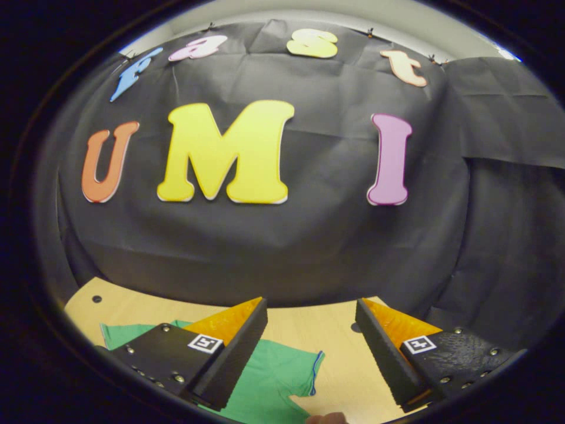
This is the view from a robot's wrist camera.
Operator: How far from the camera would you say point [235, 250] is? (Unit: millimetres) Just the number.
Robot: 449
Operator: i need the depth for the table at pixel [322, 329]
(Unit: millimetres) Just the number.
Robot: 383
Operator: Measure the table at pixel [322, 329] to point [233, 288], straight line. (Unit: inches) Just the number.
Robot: 10.5
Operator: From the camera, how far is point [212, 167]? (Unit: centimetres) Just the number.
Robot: 43.3
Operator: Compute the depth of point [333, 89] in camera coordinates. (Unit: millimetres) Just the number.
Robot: 457
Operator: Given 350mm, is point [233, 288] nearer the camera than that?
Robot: no
